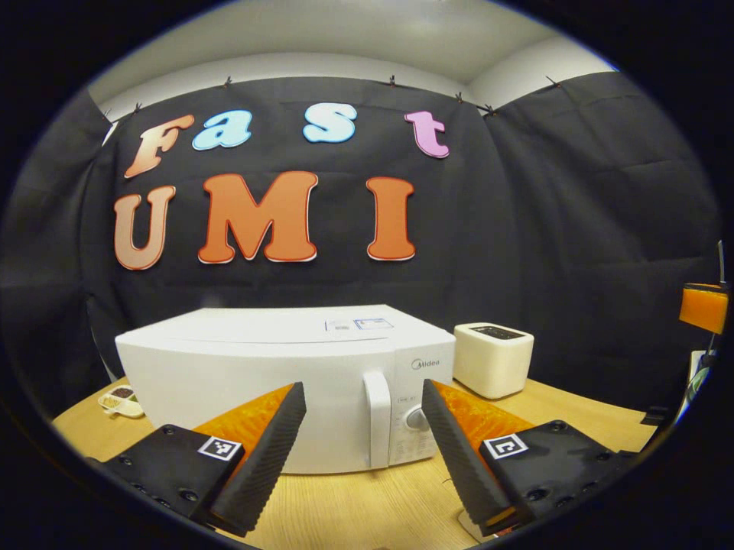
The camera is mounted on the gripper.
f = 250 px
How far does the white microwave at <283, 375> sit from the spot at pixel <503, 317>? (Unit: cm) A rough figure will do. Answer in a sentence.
The distance from the spot at pixel <503, 317> to the white microwave at <283, 375> is 84 cm.
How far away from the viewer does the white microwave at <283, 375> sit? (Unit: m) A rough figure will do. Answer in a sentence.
Seen from the camera, the white microwave at <283, 375> lies at a depth of 0.20 m.
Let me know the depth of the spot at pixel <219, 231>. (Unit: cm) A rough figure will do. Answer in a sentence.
In camera coordinates, the spot at pixel <219, 231> has a depth of 63 cm.
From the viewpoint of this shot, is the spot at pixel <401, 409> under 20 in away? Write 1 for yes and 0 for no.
1
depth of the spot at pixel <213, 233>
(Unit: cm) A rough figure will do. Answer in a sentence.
The camera sees the spot at pixel <213, 233> at a depth of 62 cm.
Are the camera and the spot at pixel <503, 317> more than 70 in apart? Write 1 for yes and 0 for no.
0
